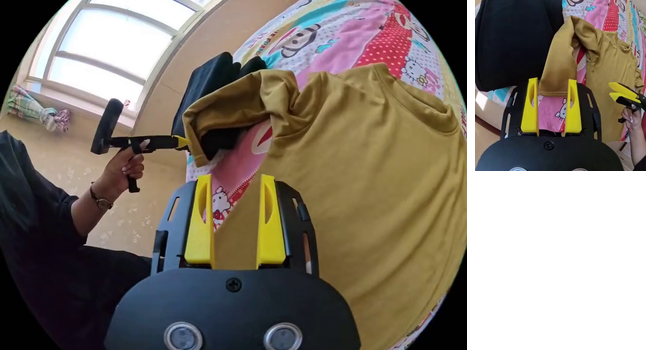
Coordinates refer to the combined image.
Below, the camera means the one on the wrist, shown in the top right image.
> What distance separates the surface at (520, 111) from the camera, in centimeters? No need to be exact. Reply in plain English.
In camera coordinates, the surface at (520, 111) has a depth of 7 centimeters.
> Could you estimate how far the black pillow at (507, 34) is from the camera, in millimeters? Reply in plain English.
The distance from the camera to the black pillow at (507, 34) is 122 millimeters.
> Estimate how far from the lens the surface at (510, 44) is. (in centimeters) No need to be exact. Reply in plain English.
The depth of the surface at (510, 44) is 13 centimeters.
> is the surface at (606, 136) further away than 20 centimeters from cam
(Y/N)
Y
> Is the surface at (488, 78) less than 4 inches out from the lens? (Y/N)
N
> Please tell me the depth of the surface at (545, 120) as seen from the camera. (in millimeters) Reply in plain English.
The depth of the surface at (545, 120) is 267 millimeters.
